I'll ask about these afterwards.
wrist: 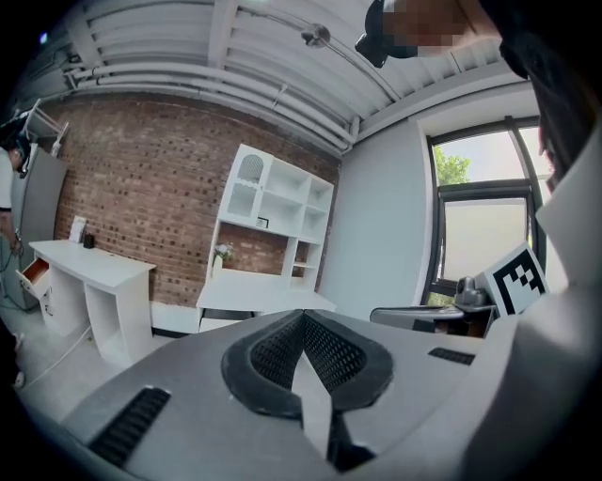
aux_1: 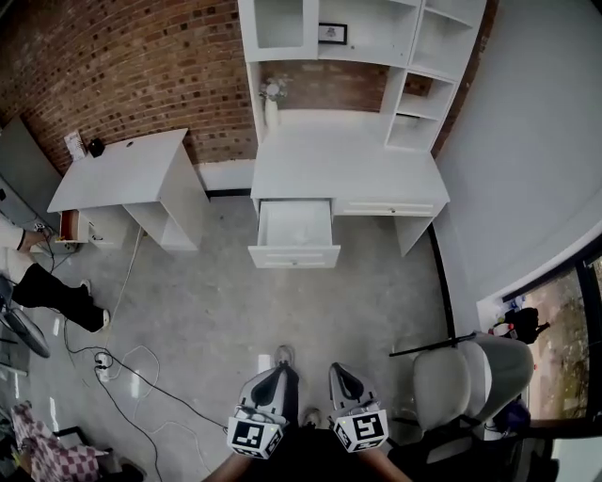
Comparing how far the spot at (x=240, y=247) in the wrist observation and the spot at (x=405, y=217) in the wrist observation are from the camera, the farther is the spot at (x=240, y=247) in the wrist observation.
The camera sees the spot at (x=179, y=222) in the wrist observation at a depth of 103.5 cm.
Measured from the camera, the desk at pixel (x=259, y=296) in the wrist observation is 97.8 cm away.
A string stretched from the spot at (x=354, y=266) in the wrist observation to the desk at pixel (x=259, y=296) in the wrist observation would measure 95.0 cm.
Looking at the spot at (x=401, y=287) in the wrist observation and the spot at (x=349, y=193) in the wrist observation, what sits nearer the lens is the spot at (x=401, y=287) in the wrist observation.
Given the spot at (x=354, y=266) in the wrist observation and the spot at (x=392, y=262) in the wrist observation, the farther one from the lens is the spot at (x=354, y=266) in the wrist observation.
